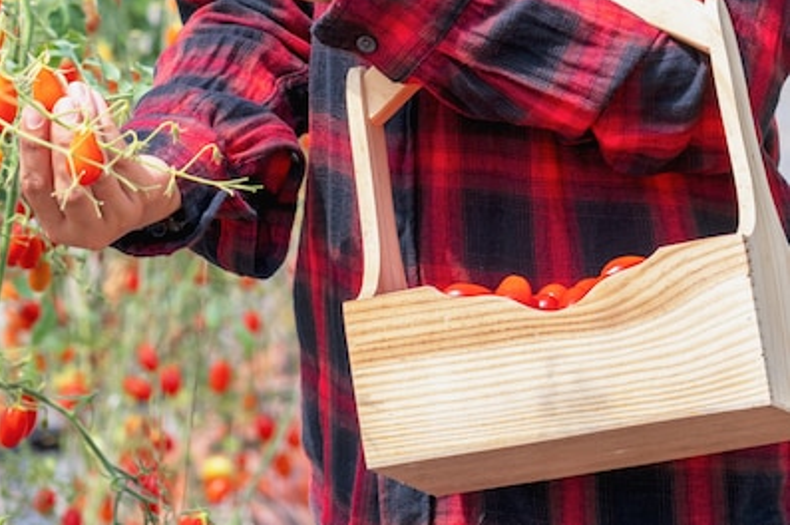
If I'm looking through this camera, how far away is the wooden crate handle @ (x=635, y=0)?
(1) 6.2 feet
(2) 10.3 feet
(1) 6.2 feet
